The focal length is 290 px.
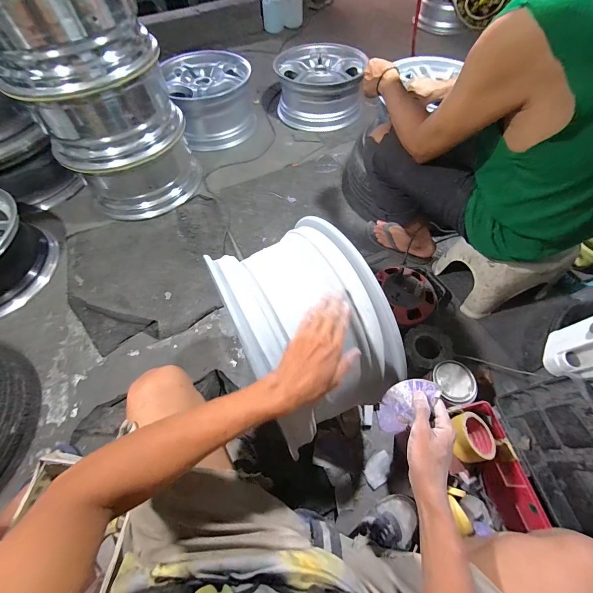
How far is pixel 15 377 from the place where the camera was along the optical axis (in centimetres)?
77.1

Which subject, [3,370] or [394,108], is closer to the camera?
[394,108]

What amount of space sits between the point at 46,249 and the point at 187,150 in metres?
0.596

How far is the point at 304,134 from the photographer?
126.7cm

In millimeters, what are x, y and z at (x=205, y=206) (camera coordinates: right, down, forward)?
(-342, -340, 1094)

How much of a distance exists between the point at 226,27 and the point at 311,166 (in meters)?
1.227

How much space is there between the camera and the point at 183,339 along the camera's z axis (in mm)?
878

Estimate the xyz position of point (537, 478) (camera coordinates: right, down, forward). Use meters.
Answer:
(0.476, 0.359, 0.573)

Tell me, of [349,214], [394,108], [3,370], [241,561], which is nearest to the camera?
[241,561]

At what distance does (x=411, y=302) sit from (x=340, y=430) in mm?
396

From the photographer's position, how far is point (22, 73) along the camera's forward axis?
27.57 inches

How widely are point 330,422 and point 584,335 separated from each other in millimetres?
530

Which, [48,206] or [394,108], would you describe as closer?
[394,108]

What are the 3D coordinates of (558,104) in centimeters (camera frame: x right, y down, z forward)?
(37.9, -27.7, 42.0)

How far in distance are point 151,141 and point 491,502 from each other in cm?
134.6

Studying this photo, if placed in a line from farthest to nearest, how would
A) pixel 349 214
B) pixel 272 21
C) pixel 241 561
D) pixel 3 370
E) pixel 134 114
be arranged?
pixel 272 21, pixel 349 214, pixel 134 114, pixel 3 370, pixel 241 561

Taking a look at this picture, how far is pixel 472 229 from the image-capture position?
2.271 feet

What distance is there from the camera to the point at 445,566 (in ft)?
1.099

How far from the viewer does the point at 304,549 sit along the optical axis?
1.244ft

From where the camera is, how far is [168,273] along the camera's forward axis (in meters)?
0.960

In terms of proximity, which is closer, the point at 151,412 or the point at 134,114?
the point at 151,412

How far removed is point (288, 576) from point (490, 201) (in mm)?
755

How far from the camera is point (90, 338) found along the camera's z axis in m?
0.877
